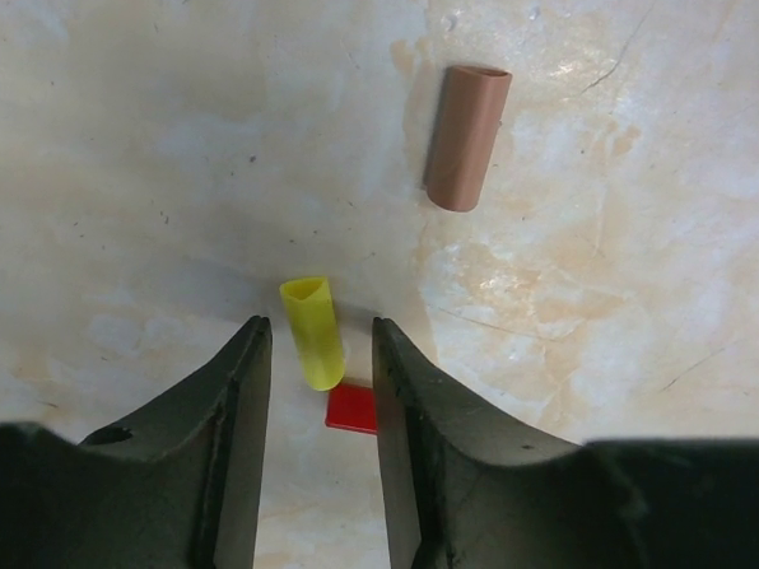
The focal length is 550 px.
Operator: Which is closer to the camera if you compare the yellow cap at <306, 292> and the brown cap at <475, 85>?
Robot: It looks like the brown cap is nearer.
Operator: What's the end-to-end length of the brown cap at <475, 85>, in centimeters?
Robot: Approximately 3.1 centimeters.
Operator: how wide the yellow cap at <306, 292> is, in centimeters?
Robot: Something like 1.1 centimeters.
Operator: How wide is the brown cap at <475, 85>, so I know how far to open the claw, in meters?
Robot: Just about 0.013 meters.
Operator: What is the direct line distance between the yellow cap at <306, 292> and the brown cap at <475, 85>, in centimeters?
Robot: The distance is about 6.5 centimeters.
